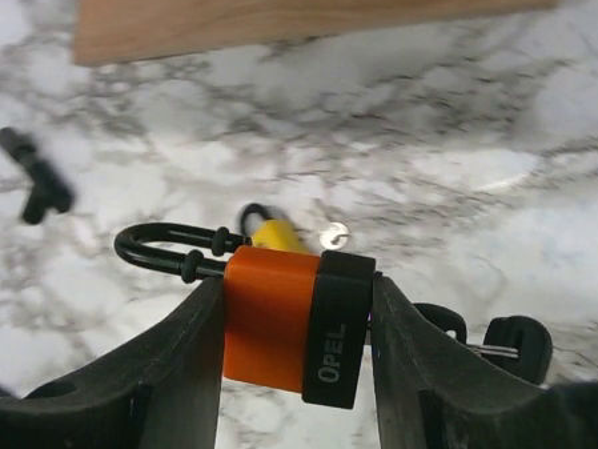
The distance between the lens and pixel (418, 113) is 33.1 cm.
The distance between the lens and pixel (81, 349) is 52.1 cm.
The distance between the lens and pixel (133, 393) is 7.6 cm.
